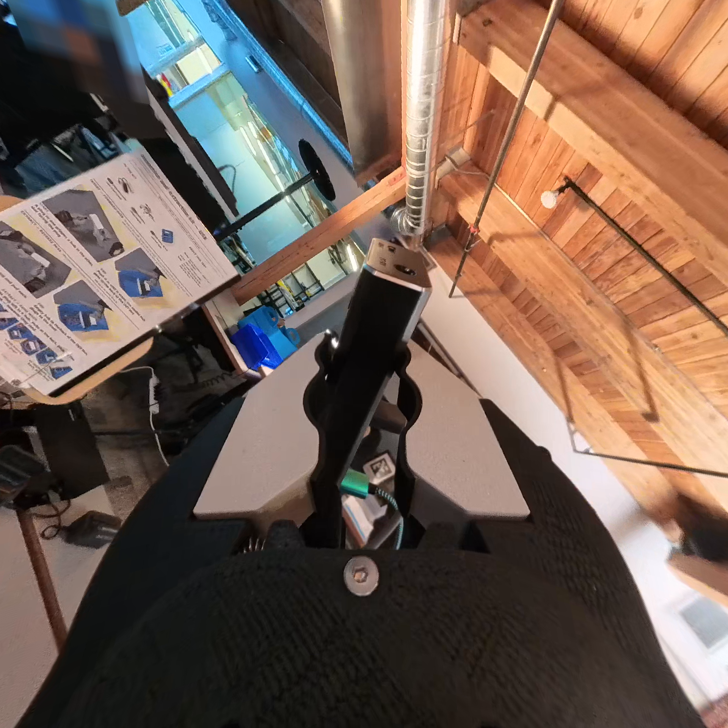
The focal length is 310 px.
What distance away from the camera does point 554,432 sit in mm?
3665

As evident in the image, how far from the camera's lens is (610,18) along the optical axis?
155.9 centimetres

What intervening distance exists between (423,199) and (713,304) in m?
2.176

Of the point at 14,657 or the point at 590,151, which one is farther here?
the point at 590,151

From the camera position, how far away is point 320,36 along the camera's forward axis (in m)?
3.636

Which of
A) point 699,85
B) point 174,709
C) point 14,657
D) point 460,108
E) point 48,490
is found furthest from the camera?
point 460,108

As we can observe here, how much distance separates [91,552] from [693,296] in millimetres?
3145

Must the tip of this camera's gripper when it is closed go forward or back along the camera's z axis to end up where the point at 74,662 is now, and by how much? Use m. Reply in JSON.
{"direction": "back", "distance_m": 0.109}

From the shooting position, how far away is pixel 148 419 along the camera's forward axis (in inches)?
79.71

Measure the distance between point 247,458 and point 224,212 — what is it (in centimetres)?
90.4

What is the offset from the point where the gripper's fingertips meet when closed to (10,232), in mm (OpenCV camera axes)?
(-618, -216, 380)

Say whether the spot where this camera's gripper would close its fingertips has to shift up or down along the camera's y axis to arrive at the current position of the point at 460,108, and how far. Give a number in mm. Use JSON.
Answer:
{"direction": "up", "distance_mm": 2169}

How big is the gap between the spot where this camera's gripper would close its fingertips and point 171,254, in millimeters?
664

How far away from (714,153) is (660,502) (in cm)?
347.3

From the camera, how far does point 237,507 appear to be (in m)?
0.064

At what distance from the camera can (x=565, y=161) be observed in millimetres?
2205

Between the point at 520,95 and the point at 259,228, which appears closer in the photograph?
the point at 520,95

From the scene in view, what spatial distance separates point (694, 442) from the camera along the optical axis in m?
2.328

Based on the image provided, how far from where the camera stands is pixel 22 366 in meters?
0.561

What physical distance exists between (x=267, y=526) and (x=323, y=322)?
440.5 cm

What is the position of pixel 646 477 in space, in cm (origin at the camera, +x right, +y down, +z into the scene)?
(311.7, 125.7, 336.8)

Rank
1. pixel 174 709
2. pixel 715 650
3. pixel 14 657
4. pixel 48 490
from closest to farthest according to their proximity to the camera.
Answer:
pixel 174 709 → pixel 14 657 → pixel 48 490 → pixel 715 650

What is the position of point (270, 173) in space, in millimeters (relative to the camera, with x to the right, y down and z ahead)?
(-1524, -3087, 4959)

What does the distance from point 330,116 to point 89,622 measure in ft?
18.551

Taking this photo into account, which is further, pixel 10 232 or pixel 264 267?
pixel 264 267

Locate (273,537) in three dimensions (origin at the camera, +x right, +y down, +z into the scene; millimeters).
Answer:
(-17, 33, 59)

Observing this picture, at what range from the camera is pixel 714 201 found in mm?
1429
